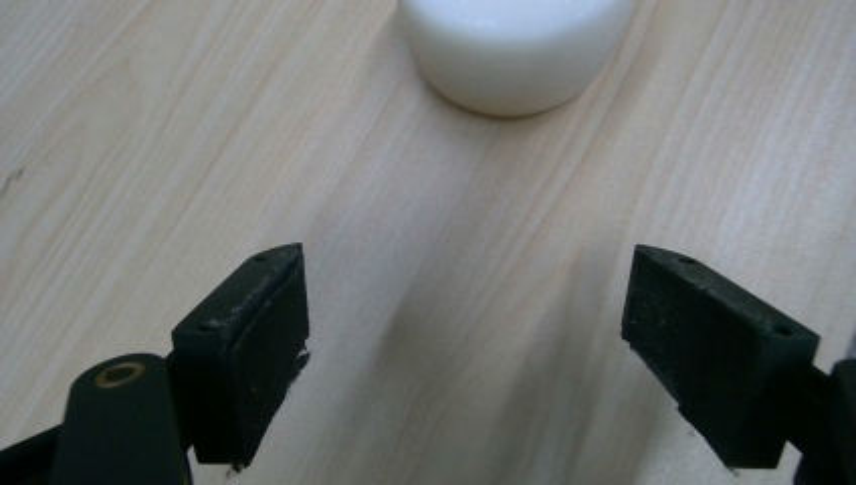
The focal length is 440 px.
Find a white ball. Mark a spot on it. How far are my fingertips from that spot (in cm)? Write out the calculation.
Where the fingertips would meet: at (465, 271), depth ≈ 11.4 cm
White ball: at (511, 55), depth ≈ 10.8 cm
Ahead = object depth - fingertip depth = 10.8 - 11.4 = -0.6 cm
Right of the fingertips ≈ 1.1 cm
Down from the fingertips ≈ -5.4 cm
Distance = √(ahead² + right² + down²) = √((-0.6)² + 1.1² + (-5.4)²) = 5.5 cm
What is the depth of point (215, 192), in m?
0.15
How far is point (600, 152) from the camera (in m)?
0.13
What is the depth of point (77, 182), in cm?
16.4
